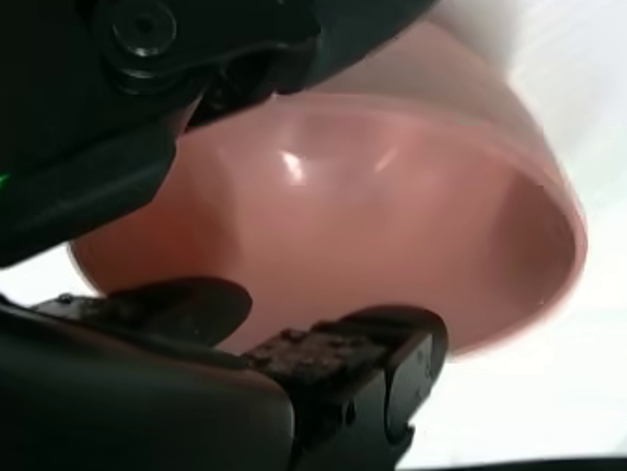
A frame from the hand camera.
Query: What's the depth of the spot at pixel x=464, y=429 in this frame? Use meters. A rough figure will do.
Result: Somewhere near 0.42 meters.
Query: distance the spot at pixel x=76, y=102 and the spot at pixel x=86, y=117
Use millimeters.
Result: About 2 millimeters, straight-line.
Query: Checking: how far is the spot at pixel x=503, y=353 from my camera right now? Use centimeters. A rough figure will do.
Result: About 34 centimeters.
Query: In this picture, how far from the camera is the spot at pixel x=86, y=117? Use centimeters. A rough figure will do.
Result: The depth is 8 centimeters.
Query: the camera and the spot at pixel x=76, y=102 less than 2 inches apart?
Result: No.
